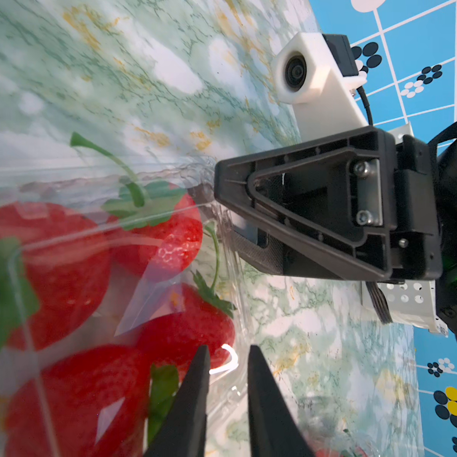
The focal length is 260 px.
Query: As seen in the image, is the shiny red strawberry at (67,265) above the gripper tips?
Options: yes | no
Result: yes
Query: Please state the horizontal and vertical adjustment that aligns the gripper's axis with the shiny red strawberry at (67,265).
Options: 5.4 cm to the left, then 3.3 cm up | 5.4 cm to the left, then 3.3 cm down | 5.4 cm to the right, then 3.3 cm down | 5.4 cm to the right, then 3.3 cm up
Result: 5.4 cm to the left, then 3.3 cm up
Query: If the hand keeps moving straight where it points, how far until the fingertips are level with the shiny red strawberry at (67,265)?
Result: 1.0 cm
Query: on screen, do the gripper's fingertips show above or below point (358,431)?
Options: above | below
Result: above
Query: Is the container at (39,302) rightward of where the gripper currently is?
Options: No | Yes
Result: No
